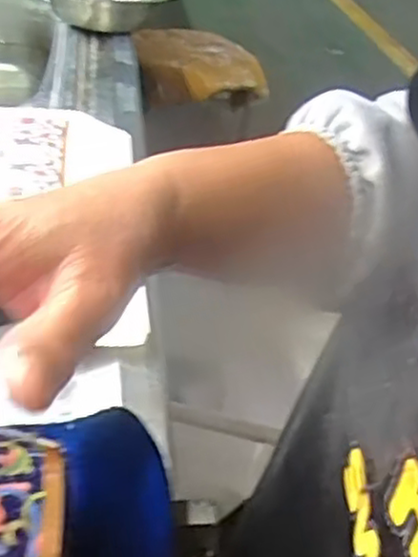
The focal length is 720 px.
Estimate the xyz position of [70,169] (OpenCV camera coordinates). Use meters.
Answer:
(-0.103, -0.081, 0.521)

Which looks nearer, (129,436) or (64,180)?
(129,436)

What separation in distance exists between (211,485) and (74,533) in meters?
0.717

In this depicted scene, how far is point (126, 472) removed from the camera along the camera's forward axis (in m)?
0.245

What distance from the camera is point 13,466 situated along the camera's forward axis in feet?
0.590

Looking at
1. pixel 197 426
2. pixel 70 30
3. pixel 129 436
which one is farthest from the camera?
pixel 197 426

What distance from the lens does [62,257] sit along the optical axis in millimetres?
232

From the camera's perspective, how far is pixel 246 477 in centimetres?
91.4

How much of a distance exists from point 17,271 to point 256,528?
155mm

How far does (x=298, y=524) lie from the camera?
0.895 ft

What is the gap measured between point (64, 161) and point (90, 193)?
0.286 metres

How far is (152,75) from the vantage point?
4.656 ft

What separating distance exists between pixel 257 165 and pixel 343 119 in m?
0.056

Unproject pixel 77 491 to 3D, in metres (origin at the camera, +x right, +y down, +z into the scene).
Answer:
(-0.042, 0.067, 0.231)

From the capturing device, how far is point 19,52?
0.963 m

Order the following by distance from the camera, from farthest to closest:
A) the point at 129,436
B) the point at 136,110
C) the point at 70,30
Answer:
the point at 70,30
the point at 136,110
the point at 129,436

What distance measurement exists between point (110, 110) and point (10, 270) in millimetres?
416

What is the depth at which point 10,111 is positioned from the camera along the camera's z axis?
572mm

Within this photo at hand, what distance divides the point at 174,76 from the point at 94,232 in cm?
124.1

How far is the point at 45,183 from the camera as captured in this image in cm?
49.3

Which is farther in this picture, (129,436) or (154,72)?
(154,72)

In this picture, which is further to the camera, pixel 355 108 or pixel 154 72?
pixel 154 72

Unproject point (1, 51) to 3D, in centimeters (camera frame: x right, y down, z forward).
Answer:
(-29.2, -32.0, 96.8)
